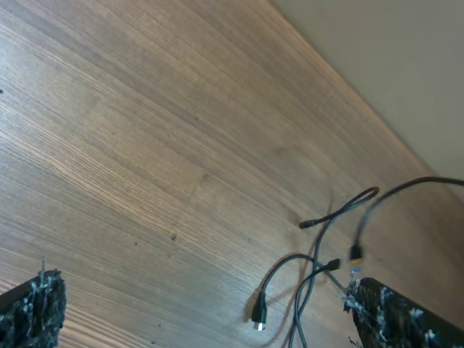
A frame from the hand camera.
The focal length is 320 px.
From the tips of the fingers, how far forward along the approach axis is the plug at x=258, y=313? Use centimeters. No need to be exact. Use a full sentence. In the pointing direction, the distance still to close between the jaws and the plug at x=258, y=313 is 27 centimeters.
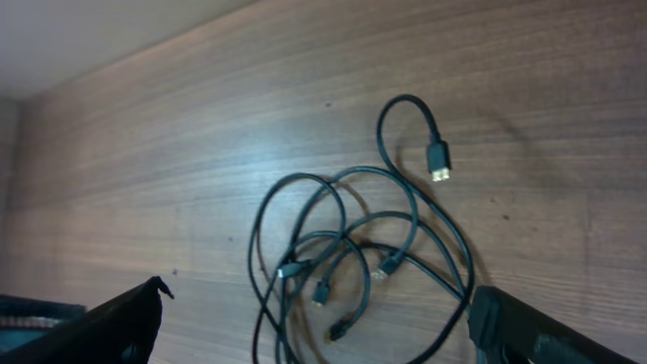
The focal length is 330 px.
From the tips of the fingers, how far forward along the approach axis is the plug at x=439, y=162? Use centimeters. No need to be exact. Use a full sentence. In the pointing direction, the distance still to close between the jaws and the plug at x=439, y=162 is 21 centimeters.
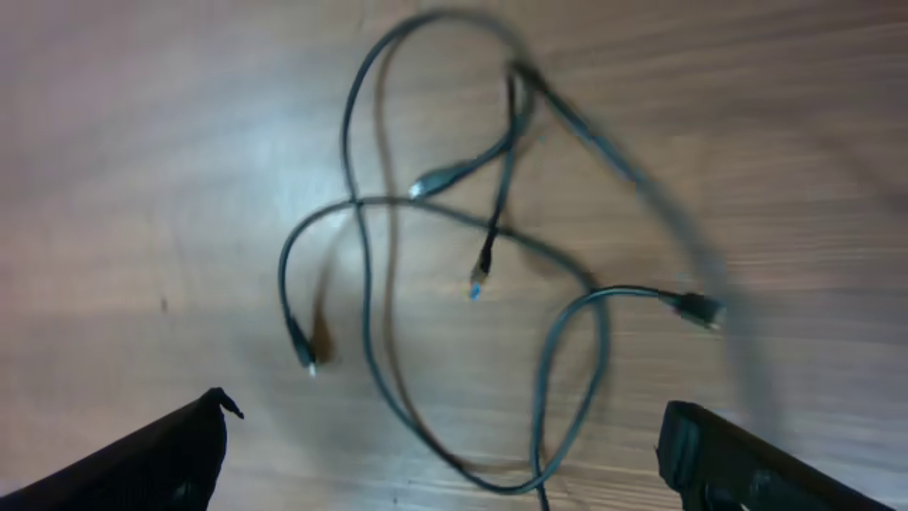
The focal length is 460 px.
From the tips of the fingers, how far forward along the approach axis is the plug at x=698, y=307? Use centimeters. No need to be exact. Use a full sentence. In the pointing direction, the distance still to close between the jaws and the plug at x=698, y=307 is 18 centimeters.
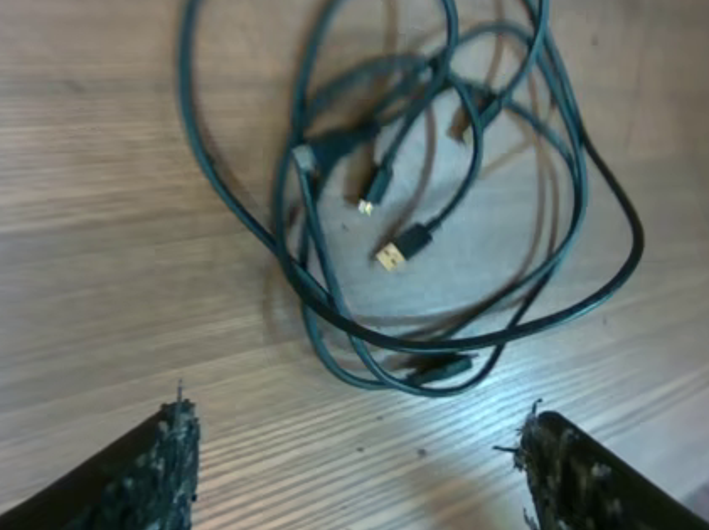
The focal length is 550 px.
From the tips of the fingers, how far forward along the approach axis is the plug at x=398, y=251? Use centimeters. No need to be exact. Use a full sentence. In the pointing direction, the distance still to close between the jaws and the plug at x=398, y=251 is 21 centimeters.
